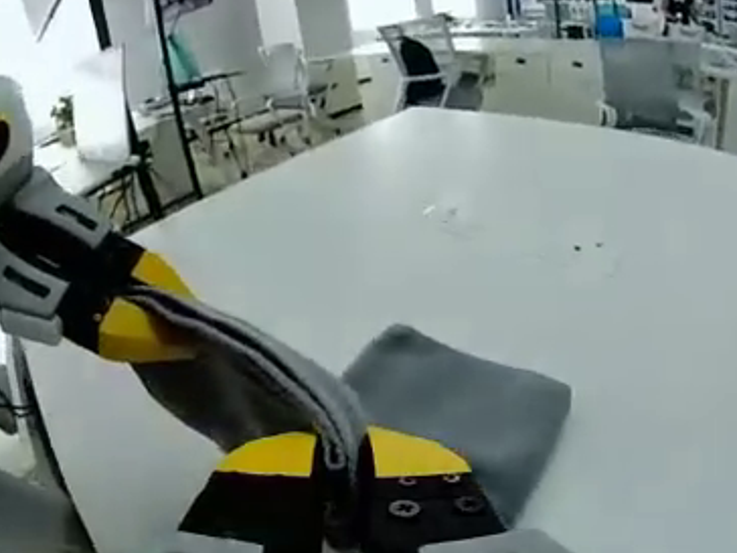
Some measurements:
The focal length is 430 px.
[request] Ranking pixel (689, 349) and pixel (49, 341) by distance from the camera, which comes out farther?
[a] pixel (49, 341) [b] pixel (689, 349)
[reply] b
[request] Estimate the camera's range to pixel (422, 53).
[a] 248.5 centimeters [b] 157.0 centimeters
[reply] a
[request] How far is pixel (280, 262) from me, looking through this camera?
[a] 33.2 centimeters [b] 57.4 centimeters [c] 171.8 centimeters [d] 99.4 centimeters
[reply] b
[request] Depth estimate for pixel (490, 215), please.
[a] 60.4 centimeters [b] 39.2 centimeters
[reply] a
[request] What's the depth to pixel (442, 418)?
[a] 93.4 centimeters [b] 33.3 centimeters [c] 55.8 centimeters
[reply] b
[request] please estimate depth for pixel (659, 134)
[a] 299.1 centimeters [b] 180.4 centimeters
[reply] b
